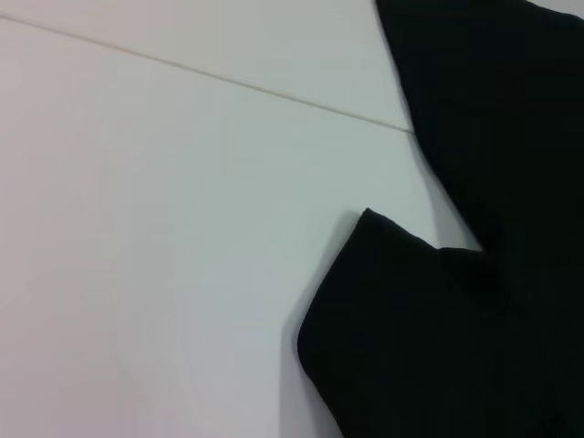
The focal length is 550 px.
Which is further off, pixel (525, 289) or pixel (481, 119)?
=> pixel (481, 119)
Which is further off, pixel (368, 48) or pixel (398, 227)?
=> pixel (368, 48)
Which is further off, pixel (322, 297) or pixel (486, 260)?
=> pixel (486, 260)
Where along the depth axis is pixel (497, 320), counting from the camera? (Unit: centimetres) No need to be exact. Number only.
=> 31
